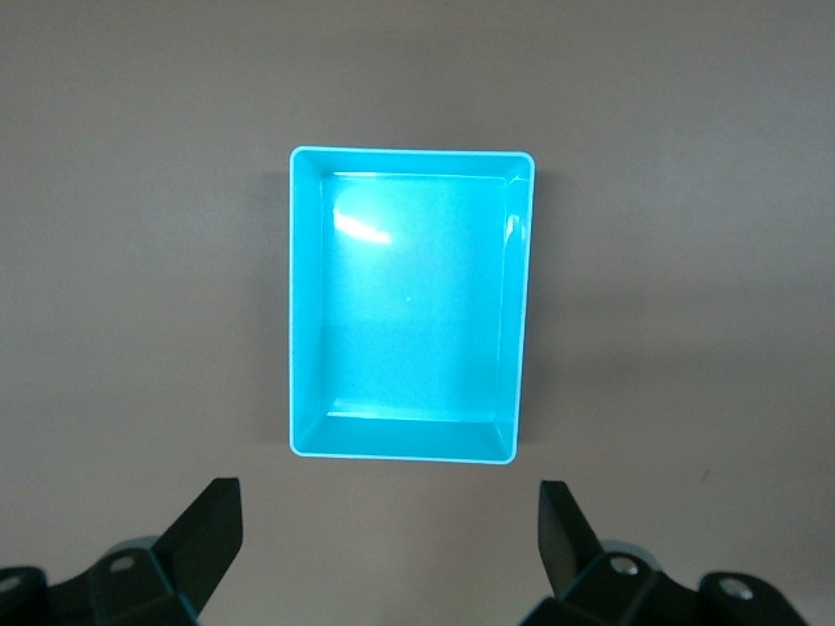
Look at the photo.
How wide must the gripper open to fit around the blue container, in mm?
=> 244
What's the distance from my viewpoint to the blue container, in mm?
=> 607
